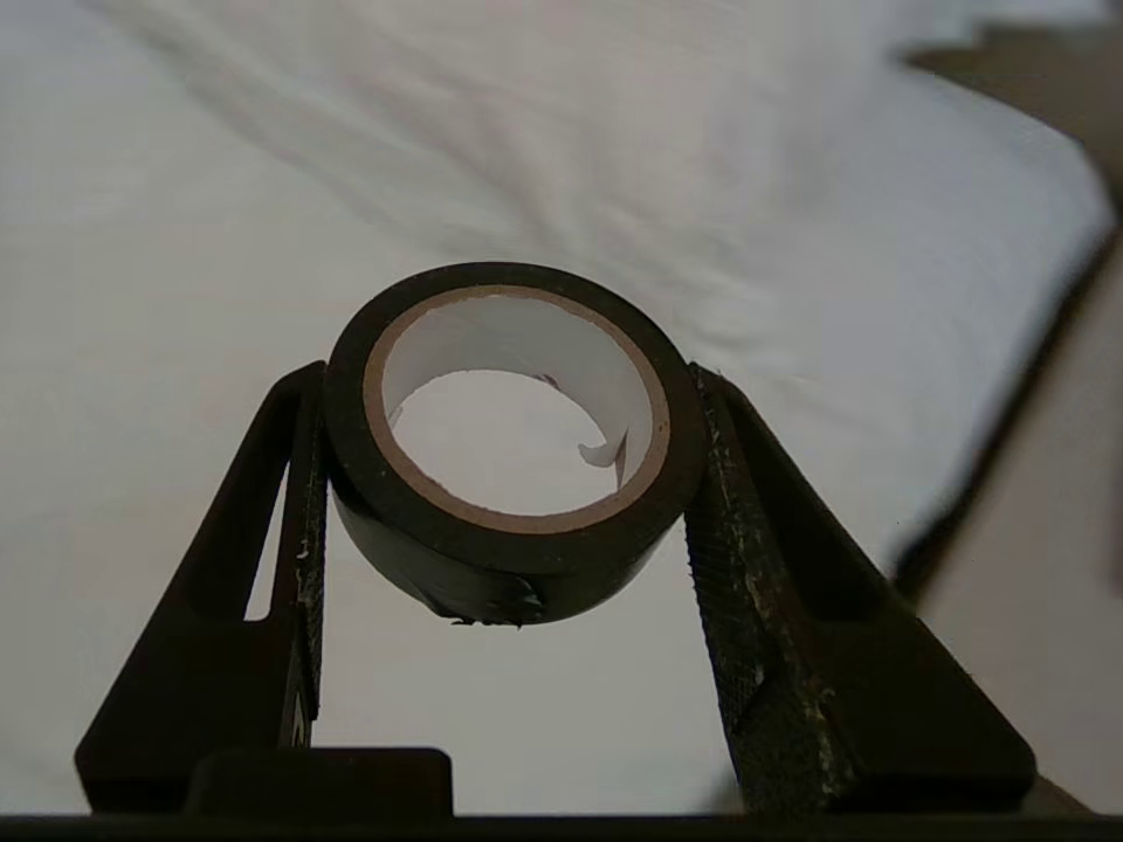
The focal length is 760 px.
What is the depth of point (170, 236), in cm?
44.7
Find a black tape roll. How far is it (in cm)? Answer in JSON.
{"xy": [507, 566], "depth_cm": 9.0}
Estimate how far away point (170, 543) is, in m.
0.359
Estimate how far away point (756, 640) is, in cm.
8.1
